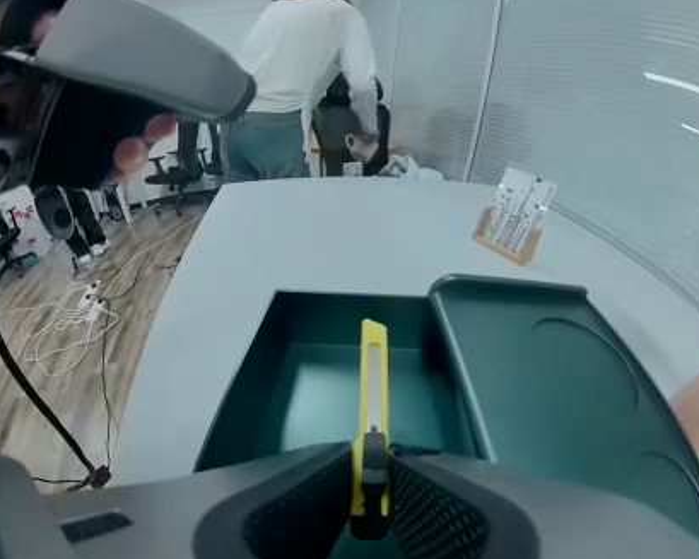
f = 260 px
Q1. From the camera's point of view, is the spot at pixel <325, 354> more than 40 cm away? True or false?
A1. False.

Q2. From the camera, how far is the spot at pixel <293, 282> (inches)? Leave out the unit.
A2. 11.8

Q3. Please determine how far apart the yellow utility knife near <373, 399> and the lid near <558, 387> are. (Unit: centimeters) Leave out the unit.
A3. 10.2

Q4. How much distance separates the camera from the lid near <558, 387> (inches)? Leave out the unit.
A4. 4.1

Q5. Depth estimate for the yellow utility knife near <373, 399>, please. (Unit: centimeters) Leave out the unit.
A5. 11.4

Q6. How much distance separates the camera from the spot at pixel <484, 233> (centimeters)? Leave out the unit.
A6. 42.1

